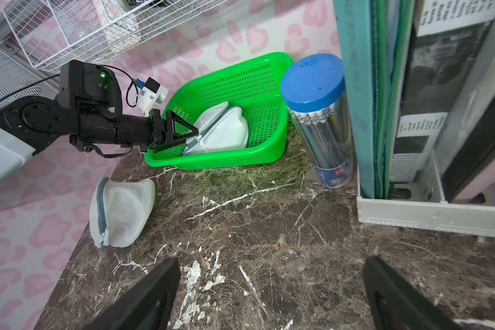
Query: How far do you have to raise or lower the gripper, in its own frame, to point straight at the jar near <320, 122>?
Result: 3.0 cm up
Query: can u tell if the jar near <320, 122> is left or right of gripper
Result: right
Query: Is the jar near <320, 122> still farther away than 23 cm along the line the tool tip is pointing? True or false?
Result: false
